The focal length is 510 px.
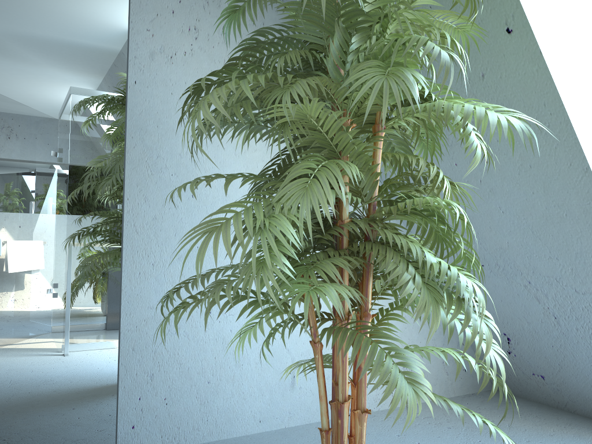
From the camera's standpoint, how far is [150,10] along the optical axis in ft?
7.17

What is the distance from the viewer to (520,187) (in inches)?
82.6

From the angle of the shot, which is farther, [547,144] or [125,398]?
[125,398]

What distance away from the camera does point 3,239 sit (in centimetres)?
190

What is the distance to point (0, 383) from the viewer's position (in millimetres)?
1885

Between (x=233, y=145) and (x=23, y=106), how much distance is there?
858 millimetres

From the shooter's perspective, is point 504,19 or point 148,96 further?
point 148,96

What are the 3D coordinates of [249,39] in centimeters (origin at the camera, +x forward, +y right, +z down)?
(160, -15, -57)

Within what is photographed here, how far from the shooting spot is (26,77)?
196 centimetres

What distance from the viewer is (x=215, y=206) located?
90.7 inches

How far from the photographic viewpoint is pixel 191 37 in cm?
227

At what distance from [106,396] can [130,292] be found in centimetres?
42

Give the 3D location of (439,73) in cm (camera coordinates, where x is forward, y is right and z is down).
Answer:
(91, 25, -26)

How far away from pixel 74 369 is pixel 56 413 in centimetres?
17

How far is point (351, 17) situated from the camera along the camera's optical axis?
1.24m

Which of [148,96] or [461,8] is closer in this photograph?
[461,8]

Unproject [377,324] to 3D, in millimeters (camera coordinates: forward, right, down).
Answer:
(1397, 221, 280)

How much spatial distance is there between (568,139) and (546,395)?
1640 mm

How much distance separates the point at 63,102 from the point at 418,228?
4.84ft

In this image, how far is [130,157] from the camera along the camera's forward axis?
83.6 inches

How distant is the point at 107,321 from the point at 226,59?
1.26 meters

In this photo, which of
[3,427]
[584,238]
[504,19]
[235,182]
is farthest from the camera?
[235,182]

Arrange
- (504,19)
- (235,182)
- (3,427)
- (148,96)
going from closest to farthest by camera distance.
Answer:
1. (504,19)
2. (3,427)
3. (148,96)
4. (235,182)
